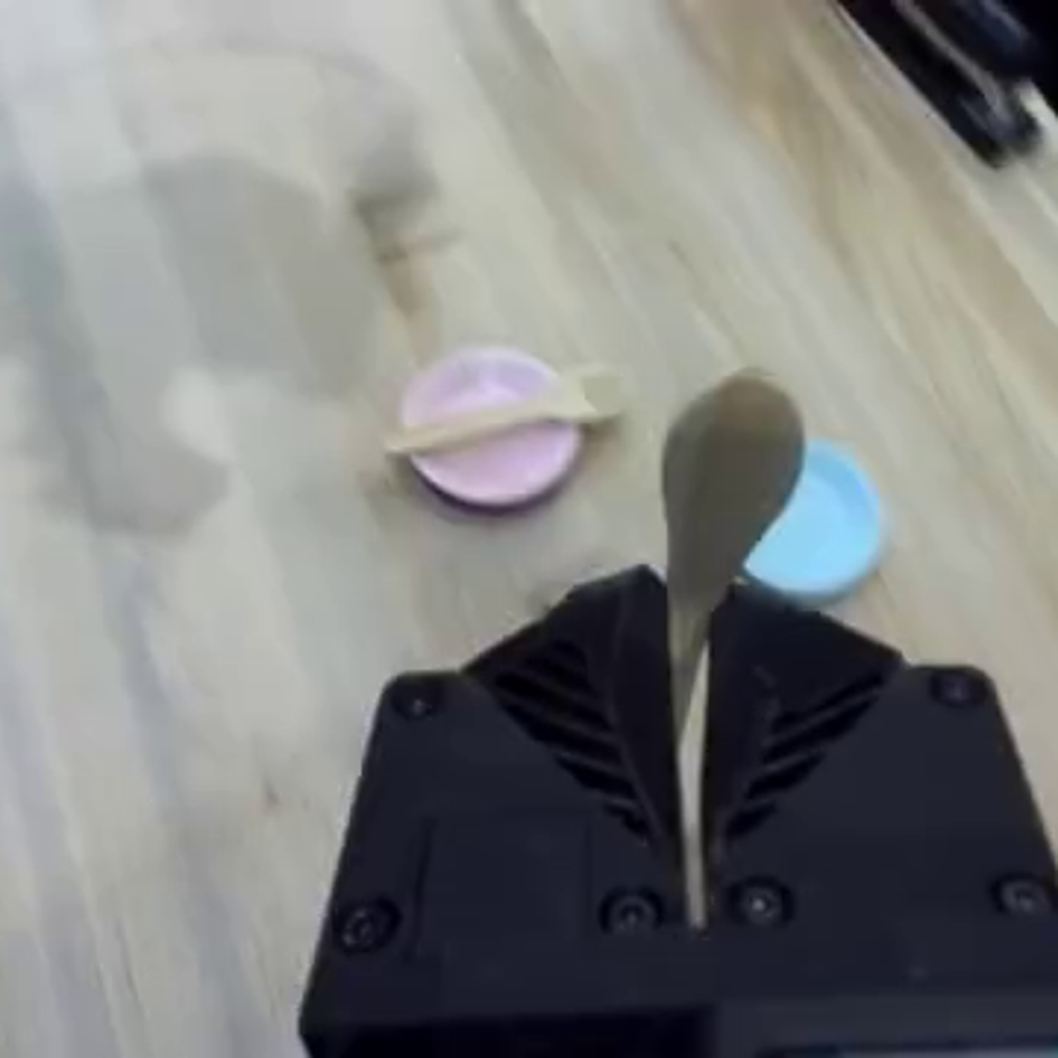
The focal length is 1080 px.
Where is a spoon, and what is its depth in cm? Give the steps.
Location: (586, 398)
Opposite edges: (411, 427), (623, 389)
Size in pixels = √((623 − 411)² + (427 − 389)²) = 215 px
True size ≈ 10.2 cm
Depth = focal length × true size / size in pixels = 1080 × 10.2 / 215 = 51.2 cm
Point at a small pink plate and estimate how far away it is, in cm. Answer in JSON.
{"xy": [501, 471], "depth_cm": 48.6}
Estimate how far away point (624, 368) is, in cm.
52.7
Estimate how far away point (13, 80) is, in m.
0.547
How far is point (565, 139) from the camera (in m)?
0.583
